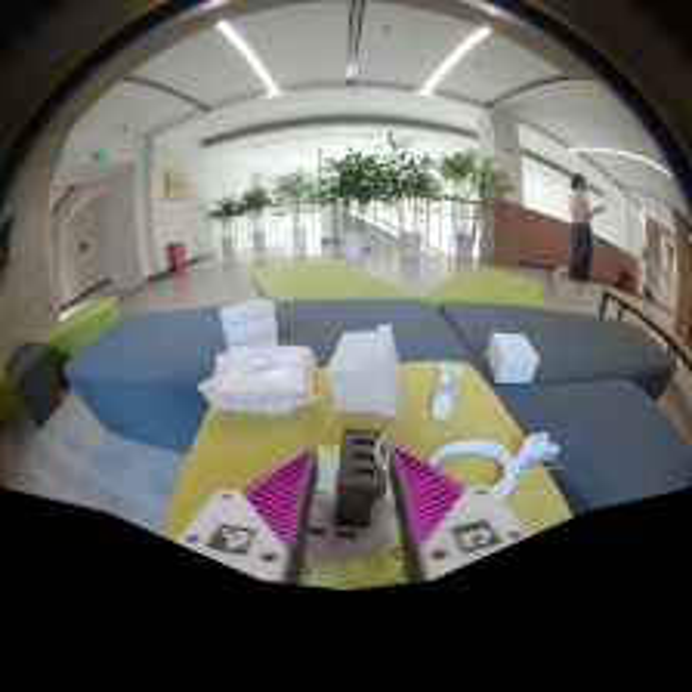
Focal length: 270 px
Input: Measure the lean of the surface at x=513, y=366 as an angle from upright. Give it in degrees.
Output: 5 degrees.
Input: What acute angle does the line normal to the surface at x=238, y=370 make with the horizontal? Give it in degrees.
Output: 86 degrees.
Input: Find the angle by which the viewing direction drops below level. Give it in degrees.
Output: 30 degrees.
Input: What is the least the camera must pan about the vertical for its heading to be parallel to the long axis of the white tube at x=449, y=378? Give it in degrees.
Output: 30 degrees.
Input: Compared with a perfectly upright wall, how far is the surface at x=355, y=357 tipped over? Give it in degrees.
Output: 81 degrees.
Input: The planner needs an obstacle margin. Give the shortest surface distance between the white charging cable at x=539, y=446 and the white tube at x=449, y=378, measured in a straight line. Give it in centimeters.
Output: 5 centimetres.
